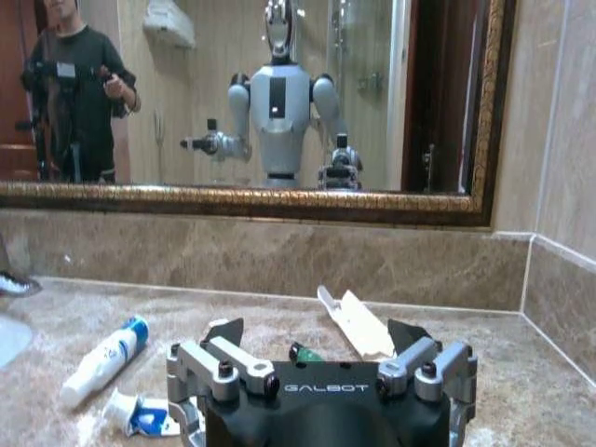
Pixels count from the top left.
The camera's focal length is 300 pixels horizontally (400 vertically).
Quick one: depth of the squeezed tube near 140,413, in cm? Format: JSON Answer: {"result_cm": 37.5}
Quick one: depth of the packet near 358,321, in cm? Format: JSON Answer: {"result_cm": 53.6}
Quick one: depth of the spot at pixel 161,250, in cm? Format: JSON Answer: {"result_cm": 68.8}
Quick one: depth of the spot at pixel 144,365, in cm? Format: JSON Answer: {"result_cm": 46.7}
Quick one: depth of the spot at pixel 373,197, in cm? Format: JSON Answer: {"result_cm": 64.4}
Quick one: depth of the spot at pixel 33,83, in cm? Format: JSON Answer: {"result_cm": 147.1}
